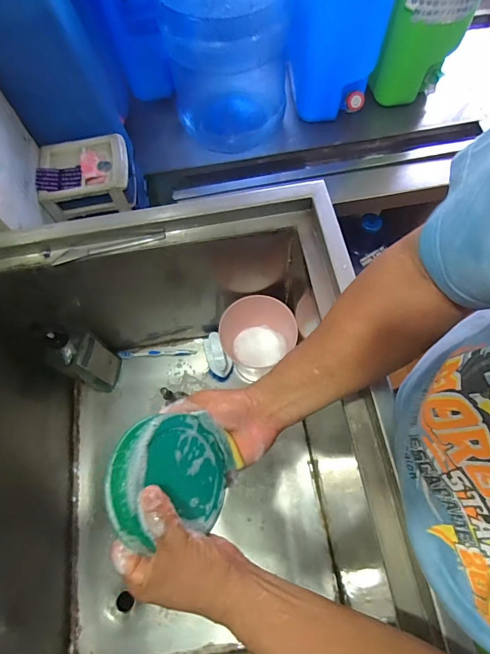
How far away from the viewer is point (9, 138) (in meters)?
0.616

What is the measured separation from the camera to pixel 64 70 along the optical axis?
63.6cm

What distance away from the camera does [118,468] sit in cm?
30.7

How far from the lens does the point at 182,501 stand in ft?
1.090

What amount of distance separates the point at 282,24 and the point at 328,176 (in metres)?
0.305

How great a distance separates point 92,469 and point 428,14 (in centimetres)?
118.1

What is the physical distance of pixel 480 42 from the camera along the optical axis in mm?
1080

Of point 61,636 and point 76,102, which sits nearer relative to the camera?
point 76,102

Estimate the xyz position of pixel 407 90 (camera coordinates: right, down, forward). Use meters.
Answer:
(0.400, -0.581, 0.903)

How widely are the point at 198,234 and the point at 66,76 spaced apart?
39.6 centimetres

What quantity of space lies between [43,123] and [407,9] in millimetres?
749

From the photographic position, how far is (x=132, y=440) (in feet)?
1.047

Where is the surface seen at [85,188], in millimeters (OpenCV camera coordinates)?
(-296, -257, 680)

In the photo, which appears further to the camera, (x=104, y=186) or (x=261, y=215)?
(x=104, y=186)

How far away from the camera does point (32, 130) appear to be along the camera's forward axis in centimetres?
67.8

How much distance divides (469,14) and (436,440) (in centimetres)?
91.6

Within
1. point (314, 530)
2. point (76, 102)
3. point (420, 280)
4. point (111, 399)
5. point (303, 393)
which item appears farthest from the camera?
point (111, 399)

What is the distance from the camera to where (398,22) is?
0.759m

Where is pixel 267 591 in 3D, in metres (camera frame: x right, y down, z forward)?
(0.018, 0.216, 0.301)

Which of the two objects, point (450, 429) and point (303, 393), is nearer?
point (450, 429)

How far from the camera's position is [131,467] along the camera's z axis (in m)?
0.307

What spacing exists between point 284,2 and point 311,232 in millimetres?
450

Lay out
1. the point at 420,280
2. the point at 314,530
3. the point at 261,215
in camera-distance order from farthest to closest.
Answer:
the point at 314,530 > the point at 261,215 > the point at 420,280
